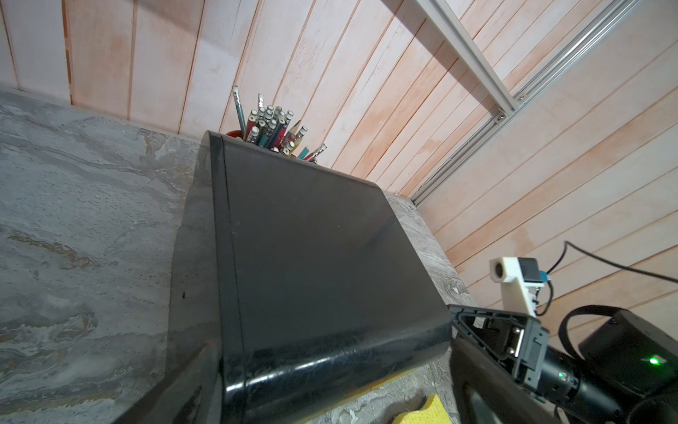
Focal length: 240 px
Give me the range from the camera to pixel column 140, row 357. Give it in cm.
21.9 centimeters
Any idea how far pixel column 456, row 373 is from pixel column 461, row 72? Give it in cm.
65.4 centimeters
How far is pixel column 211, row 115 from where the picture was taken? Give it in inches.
17.0 inches
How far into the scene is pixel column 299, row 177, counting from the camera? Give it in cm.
20.9 centimeters
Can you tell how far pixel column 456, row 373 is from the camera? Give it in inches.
3.6 inches
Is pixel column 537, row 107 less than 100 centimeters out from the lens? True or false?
True
